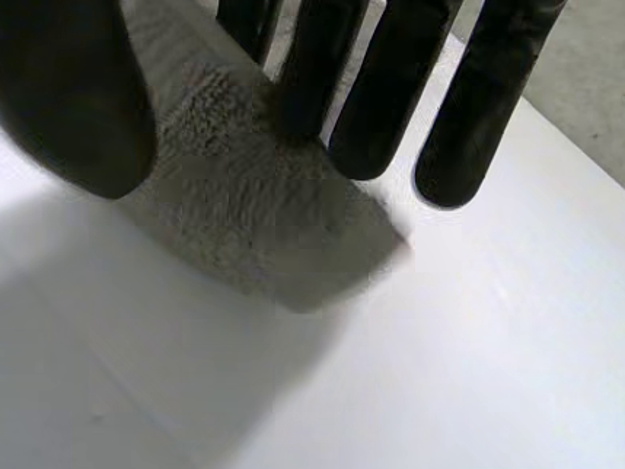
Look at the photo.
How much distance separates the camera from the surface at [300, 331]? 18.5 centimeters
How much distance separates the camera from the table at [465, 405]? 20.7 centimeters
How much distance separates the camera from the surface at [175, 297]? 16.5 centimeters
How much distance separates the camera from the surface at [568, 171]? 49.6 centimeters
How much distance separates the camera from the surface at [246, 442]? 15.2 centimeters
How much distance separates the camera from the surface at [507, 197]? 36.8 centimeters
